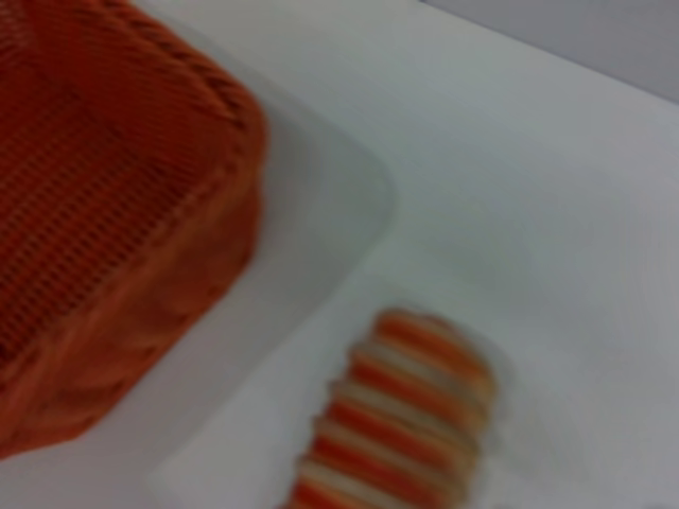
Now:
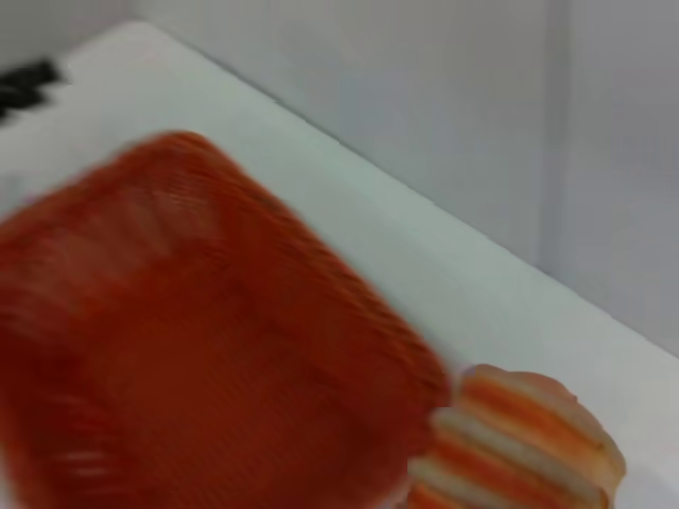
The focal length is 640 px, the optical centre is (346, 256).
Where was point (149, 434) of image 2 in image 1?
out of view
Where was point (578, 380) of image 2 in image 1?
[448, 111]
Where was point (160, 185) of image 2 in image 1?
out of view
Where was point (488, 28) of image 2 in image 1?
out of view
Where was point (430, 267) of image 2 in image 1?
[277, 26]
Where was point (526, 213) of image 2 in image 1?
out of view
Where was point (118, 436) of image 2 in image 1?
out of view
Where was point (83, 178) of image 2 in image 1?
out of view
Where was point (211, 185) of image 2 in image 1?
out of view
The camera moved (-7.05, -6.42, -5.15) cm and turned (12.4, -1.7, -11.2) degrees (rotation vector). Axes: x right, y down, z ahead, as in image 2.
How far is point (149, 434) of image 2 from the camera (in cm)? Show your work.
Same point in image 1: out of view, so can't triangulate
Estimated depth: about 40.5 cm
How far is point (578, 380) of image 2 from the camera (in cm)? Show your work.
Same point in image 1: (448, 111)
Lens distortion: small
Without the rotation = (448, 111) rotated by (-12.4, 1.7, 11.2) degrees = (478, 275)
Parallax in y = 275 - 380 = -105 px
Pixels from centre = 275 - 256 = 19 px
Depth = (focal length * move down - pixels from centre * move ahead) / parallax = (640 * (-6.42) - 19 * (-5.15)) / (-105) = (-4108.8 - (-97.85)) / (-105) = -4010.95 / (-105) = 38.2 cm
